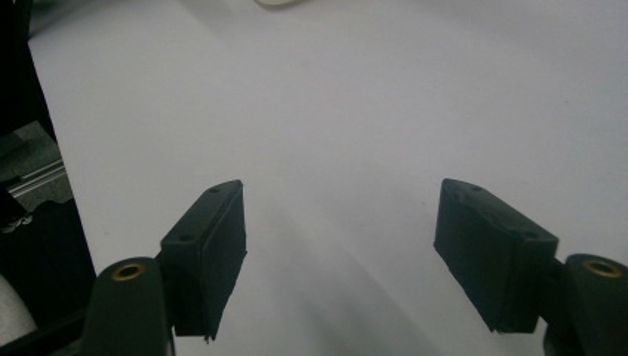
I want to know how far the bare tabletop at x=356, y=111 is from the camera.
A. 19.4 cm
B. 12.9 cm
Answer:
A.
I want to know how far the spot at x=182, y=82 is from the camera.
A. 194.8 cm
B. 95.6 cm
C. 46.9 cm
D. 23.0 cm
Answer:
D.
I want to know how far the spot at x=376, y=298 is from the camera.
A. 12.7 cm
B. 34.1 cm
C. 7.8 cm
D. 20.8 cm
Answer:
A.
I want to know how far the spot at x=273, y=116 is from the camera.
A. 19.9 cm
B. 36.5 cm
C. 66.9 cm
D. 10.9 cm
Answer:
A.
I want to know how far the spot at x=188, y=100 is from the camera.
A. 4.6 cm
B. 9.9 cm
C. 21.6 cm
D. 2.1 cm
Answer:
C.
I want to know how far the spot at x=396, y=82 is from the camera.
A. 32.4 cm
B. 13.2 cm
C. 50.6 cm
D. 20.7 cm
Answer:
D.
